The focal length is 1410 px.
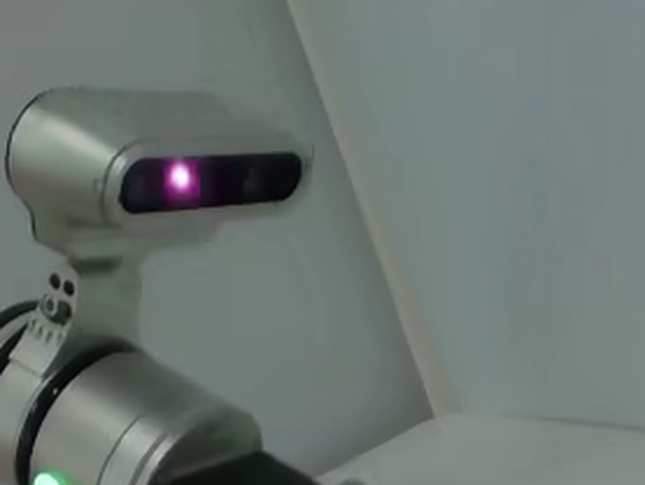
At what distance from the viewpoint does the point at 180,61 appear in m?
0.98

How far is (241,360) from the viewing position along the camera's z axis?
3.285 ft

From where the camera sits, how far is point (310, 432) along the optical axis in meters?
1.03

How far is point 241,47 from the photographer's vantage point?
39.73 inches

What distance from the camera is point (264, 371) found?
1.01 meters

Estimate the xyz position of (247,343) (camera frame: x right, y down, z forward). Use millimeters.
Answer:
(-53, 73, 1005)

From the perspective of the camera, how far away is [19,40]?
917 millimetres

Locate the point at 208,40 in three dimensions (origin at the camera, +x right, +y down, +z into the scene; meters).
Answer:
(-0.080, -0.142, 0.994)

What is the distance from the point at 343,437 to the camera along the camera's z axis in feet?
3.45

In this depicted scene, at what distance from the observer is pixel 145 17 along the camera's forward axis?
96.6 centimetres

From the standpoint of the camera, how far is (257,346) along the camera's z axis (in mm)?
1009
